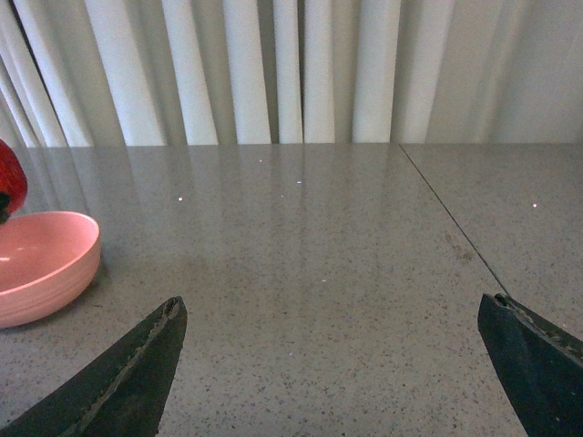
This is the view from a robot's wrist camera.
Depth estimate for the point at <433, 161>, please. About 24.6 inches.
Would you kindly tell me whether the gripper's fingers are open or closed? Wide open
how much deeper in the frame is the point at <387, 213> than the bowl at pixel <41, 264> About 3.9 inches.
Let me know the depth of the point at <323, 139>. About 28.0 inches.
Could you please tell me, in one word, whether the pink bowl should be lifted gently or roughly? Gently
Which has the lower depth value, the point at <247, 178> or the point at <332, 411>? The point at <332, 411>.
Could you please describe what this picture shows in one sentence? A pink bowl and a partly visible red object sit at the left of a speckled grey-brown surface, with pale vertical folds like a curtain behind it and two dark gripper fingers in the foreground.
